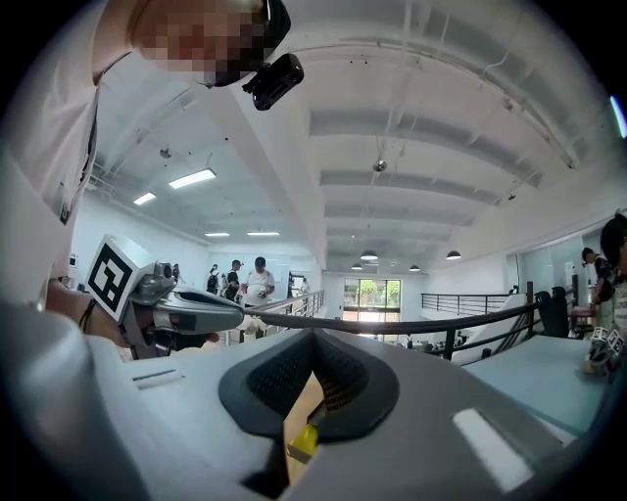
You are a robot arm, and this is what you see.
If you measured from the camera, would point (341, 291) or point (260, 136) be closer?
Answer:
point (260, 136)
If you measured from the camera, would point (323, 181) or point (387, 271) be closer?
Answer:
point (323, 181)
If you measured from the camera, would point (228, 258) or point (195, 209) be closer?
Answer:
point (195, 209)
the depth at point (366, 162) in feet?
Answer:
9.2
